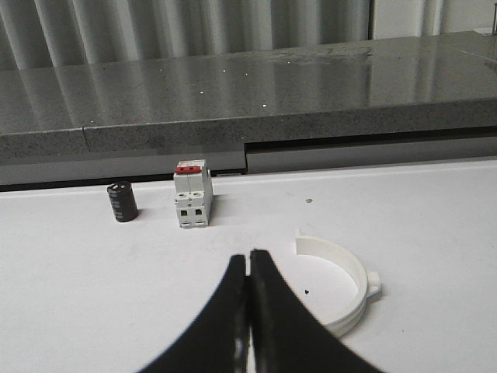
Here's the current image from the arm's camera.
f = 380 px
Q: is the gripper right of the breaker @ column 192, row 174
A: yes
Q: is the gripper right of the cylinder @ column 123, row 203
A: yes
Q: How far forward, along the gripper's axis, is the cylinder @ column 123, row 203 from the tips of the jaws?
A: 13.8 inches
